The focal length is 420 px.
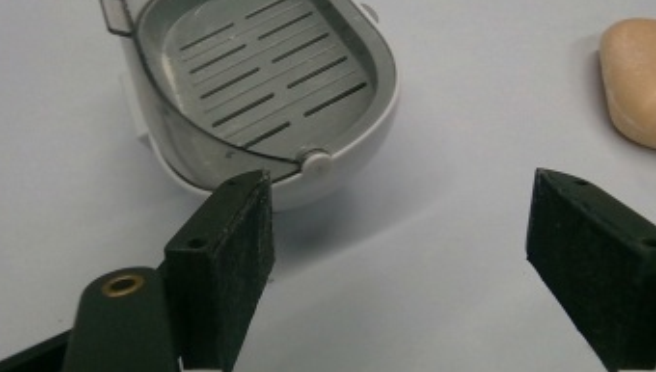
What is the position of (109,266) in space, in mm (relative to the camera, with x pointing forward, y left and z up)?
(156, 78, -29)

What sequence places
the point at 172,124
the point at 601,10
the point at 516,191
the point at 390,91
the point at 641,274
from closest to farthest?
the point at 641,274 < the point at 390,91 < the point at 172,124 < the point at 516,191 < the point at 601,10

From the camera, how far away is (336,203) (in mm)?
172

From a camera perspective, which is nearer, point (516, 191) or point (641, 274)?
point (641, 274)

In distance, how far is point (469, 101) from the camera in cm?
20.8

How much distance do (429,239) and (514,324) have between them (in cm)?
4.2

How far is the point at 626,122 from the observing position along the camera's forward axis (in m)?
0.186

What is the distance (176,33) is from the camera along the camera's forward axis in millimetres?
187

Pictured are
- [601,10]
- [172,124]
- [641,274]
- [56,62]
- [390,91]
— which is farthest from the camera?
[601,10]

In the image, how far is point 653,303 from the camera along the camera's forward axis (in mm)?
63

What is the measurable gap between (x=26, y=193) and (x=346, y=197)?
0.415ft

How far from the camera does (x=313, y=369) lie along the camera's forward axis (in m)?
0.137

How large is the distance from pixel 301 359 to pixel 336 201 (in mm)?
62

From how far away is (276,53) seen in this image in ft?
0.558

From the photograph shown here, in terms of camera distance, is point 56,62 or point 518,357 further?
point 56,62

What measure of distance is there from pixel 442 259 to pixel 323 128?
6.8 centimetres

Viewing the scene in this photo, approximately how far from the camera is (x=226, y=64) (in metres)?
0.173

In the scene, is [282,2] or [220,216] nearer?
[220,216]

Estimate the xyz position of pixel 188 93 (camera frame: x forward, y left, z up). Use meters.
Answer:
(0.170, 0.055, 0.037)

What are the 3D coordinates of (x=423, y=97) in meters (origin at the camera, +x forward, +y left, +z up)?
(0.209, -0.049, 0.045)

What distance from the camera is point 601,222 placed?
0.233 feet

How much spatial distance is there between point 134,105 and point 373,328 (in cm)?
11.6
